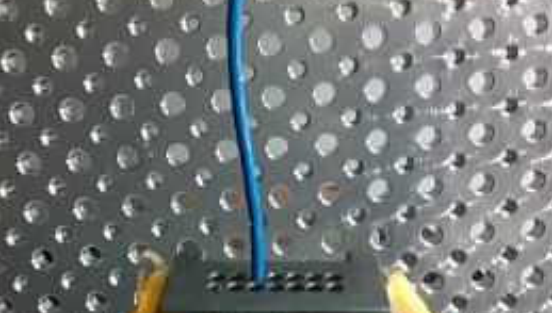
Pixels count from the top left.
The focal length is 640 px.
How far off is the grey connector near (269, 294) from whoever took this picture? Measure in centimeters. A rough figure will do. Roughly 12 cm
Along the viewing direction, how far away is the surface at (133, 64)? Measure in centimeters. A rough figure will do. Roughly 25 cm
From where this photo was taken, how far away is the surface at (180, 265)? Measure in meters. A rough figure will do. Roughly 0.13 m
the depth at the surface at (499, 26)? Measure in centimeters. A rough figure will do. Roughly 25 cm
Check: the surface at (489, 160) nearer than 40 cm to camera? Yes
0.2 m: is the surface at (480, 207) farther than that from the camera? Yes
